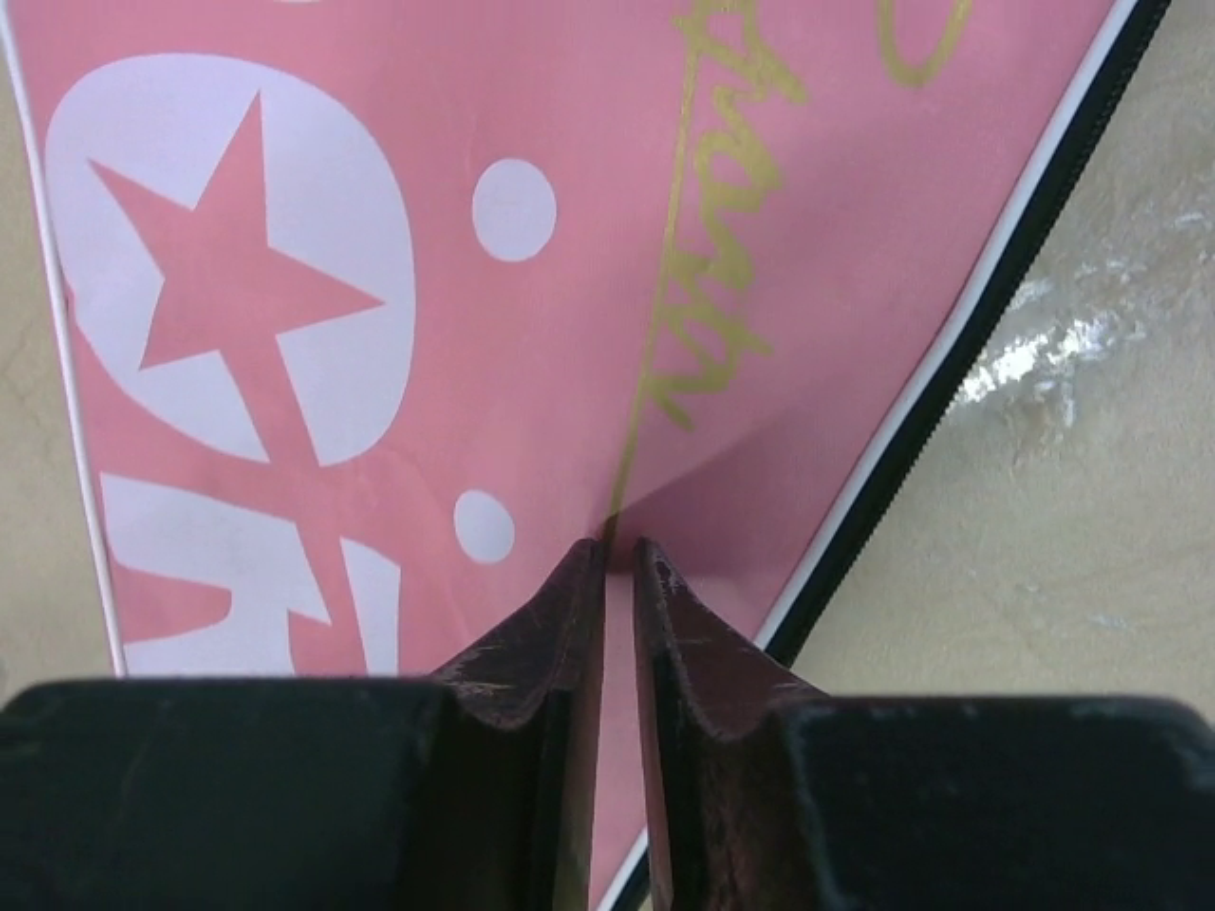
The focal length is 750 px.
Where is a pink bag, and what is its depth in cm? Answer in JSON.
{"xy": [441, 293], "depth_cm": 16.0}
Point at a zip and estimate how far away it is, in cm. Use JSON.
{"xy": [1128, 48], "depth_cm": 12.2}
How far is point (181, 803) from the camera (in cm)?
3.1
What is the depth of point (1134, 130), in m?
0.149
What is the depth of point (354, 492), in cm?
18.2
